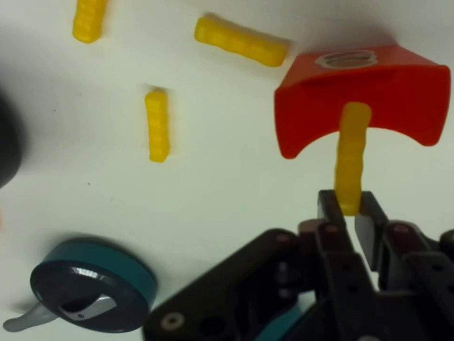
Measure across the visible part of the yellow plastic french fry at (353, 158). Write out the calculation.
Actual size ≈ 1.2 cm
Endpoints: (337, 157), (362, 160)
Size in pixels = √((362 − 337)² + (160 − 157)²) = 25 px
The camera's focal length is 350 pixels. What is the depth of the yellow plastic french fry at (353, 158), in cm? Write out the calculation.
Distance = focal length × actual size ÷ size in pixels = 350 × 1.2 ÷ 25 = 16.8 cm
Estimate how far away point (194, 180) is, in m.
0.28
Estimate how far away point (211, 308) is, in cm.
8.9
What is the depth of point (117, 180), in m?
0.28
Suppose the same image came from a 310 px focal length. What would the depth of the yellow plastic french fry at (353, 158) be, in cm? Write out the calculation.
Distance = focal length × actual size ÷ size in pixels = 310 × 1.2 ÷ 25 = 14.9 cm
